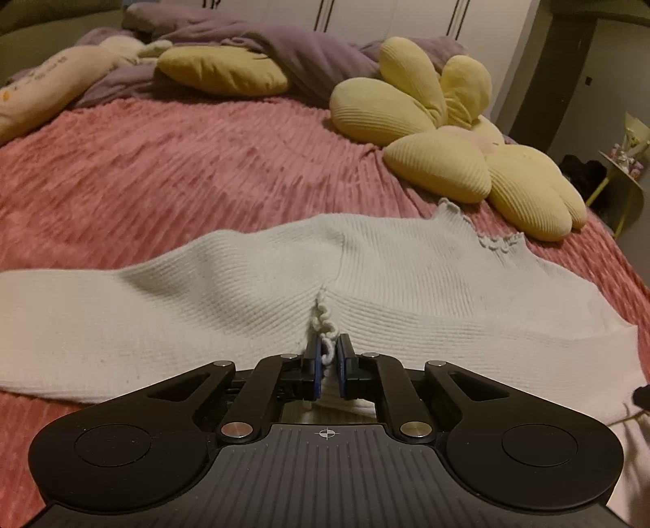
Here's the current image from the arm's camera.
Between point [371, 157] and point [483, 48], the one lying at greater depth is point [483, 48].
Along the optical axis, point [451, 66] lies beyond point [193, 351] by 33 centimeters.
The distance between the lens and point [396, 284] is 21 centimeters.
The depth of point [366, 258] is 23 centimeters.
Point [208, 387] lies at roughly 8 centimeters from the camera.
